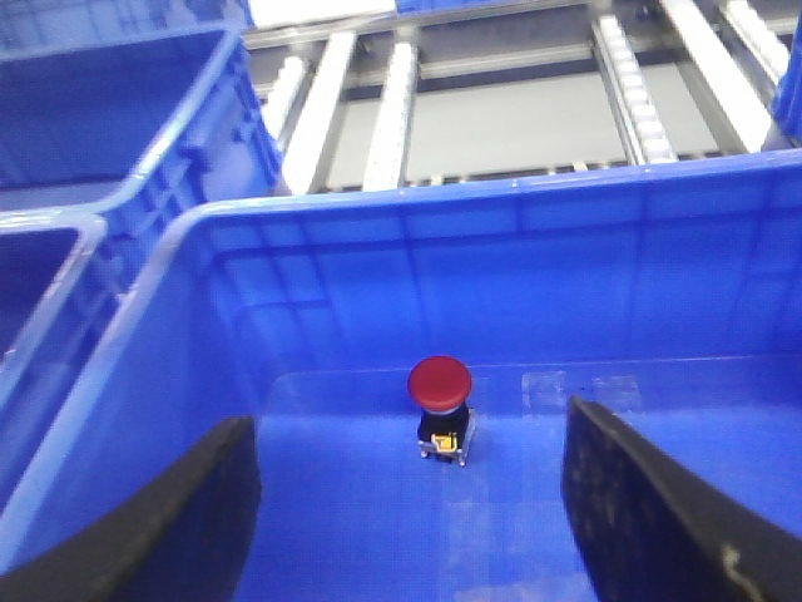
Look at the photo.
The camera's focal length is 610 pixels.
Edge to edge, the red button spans 35 millimetres.
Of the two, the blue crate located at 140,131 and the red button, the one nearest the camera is the red button.
